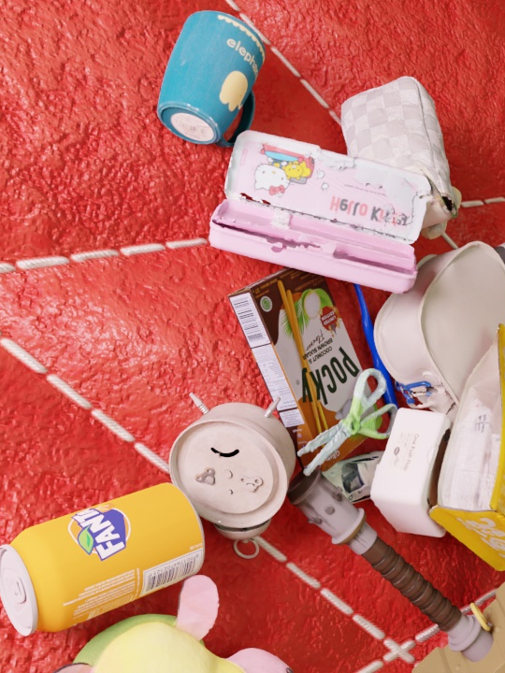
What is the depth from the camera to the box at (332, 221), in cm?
84.1
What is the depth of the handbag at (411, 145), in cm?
94.9
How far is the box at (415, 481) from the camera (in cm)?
86.5
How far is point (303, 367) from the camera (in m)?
0.819
